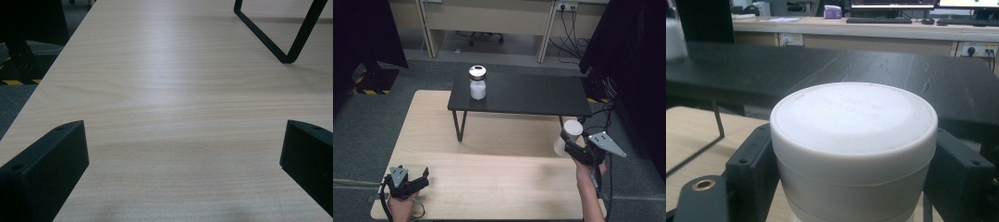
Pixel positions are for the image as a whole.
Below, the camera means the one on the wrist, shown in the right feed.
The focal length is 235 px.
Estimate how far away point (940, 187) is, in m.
0.080
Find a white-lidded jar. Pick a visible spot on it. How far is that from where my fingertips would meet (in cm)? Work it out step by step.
Where the fingertips would meet: at (844, 135), depth ~ 11.2 cm
White-lidded jar: at (854, 153), depth ~ 5.9 cm
Forward = object depth - fingertip depth = 5.9 - 11.2 = -5.3 cm
Right of the fingertips ~ -0.2 cm
Down from the fingertips ~ 0.2 cm
Total distance = sqrt(forward**2 + right**2 + down**2) = sqrt((-5.3)**2 + (-0.2)**2 + 0.2**2) = 5.3 cm
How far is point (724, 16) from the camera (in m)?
1.339
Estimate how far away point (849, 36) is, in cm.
155.7
